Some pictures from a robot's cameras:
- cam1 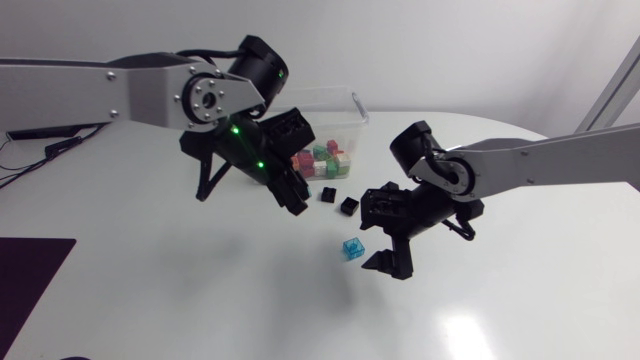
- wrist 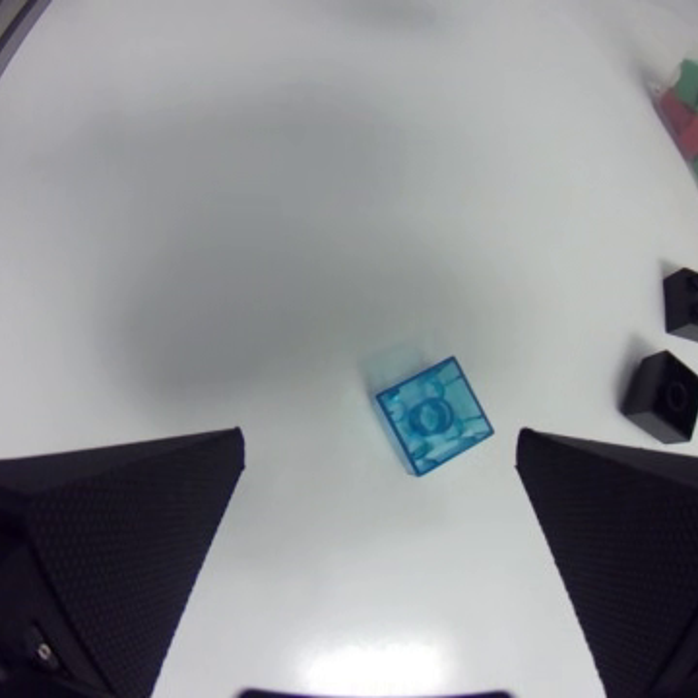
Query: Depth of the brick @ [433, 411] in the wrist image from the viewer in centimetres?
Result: 14.9 cm
